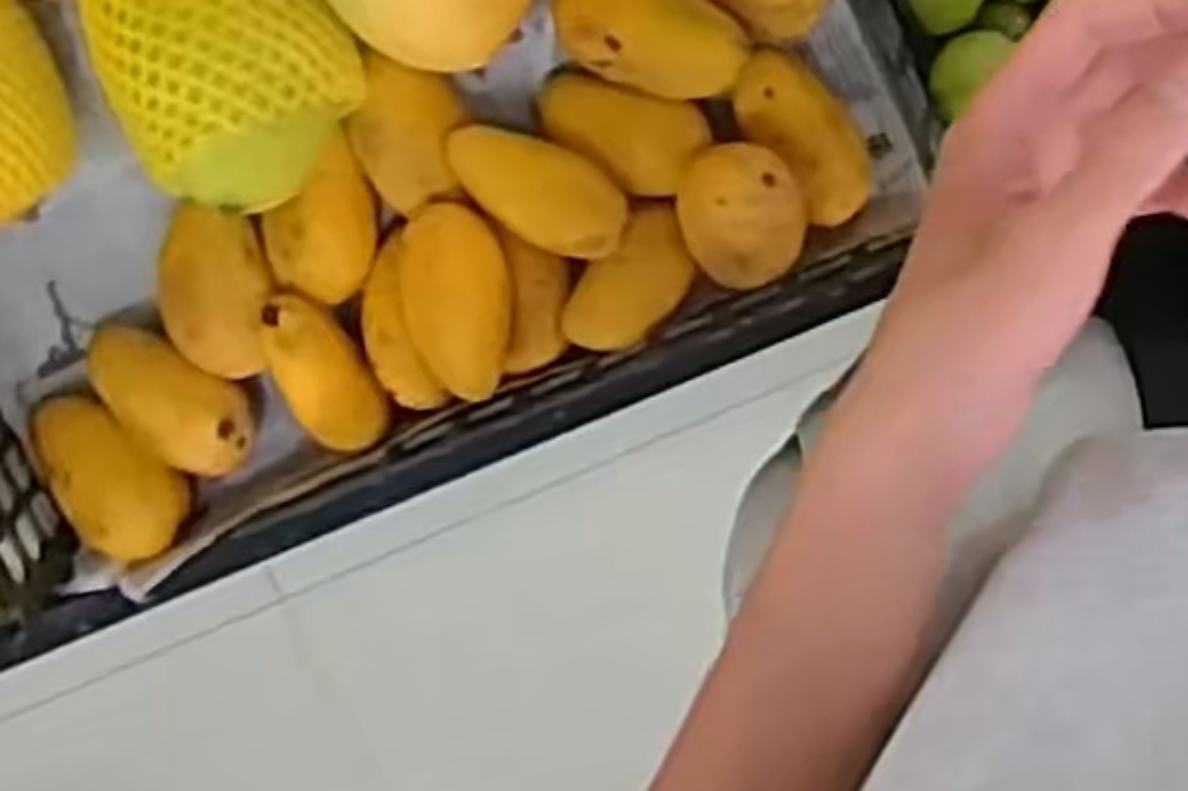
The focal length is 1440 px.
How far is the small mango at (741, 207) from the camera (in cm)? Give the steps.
Edge pixels: (741, 140), (741, 292)
Physical size ≈ 6.2 cm
Size in pixels = 292 − 140 = 152 px
Depth = focal length × physical size / size in pixels = 1440 × 6.2 / 152 = 58.7 cm
